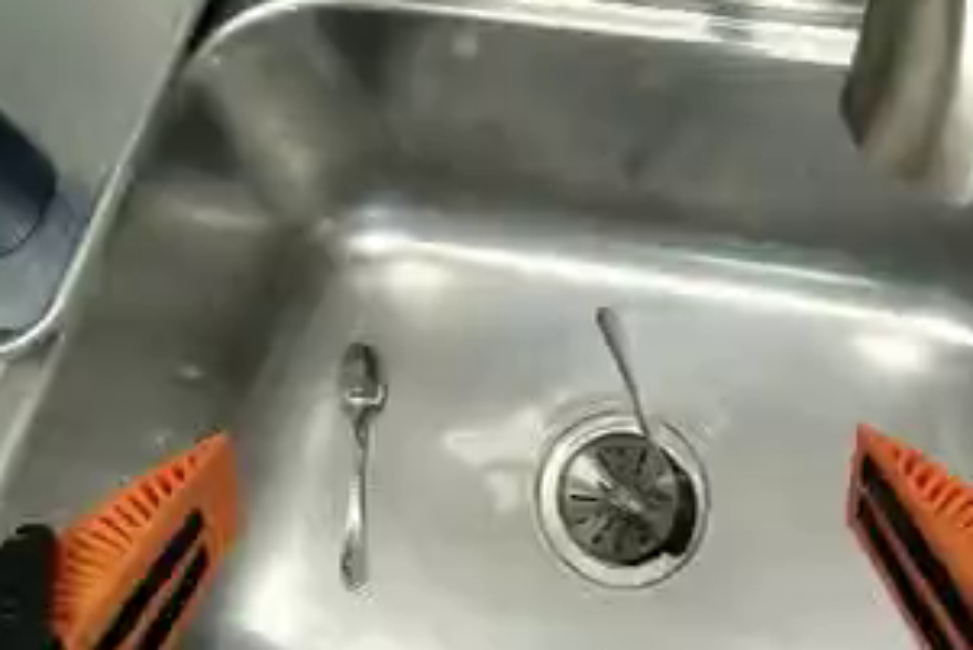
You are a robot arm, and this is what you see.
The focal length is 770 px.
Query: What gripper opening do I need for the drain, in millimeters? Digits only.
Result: 112
